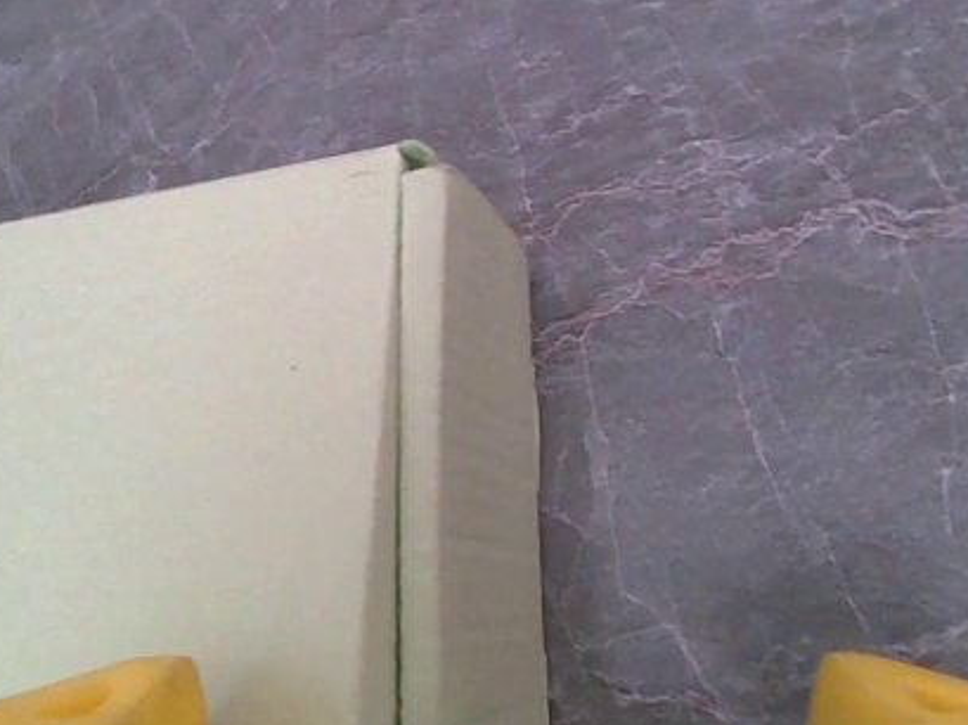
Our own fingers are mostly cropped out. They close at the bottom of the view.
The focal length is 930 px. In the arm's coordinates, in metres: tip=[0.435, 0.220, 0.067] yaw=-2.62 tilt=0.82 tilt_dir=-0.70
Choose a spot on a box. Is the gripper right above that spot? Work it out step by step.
Box: pixel (69, 475)
Where the gripper would land: (615, 681)
Gap right in the image ~ -0.057 m
Gap up in the image ~ 0.026 m
Image right, in the arm's axes = (cos(yaw), sin(yaw)) = (cos(-2.62), sin(-2.62)) = (-0.867, -0.498)
Image up, in the arm's axes = (-sin(yaw), cos(yaw)) = (0.498, -0.867)
Move = gap right * image right + gap up * image up = -0.057 * (-0.867, -0.498) + 0.026 * (0.498, -0.867) = (0.062, 0.006) m
Goal = tip + move = (0.435, 0.220) + (0.062, 0.006) = (0.497, 0.226) m
Length of the move = sqrt(0.062**2 + 0.006**2) = 0.062 m
Lined up (within 0.02 m)? 0.062 >= 0.02, so no
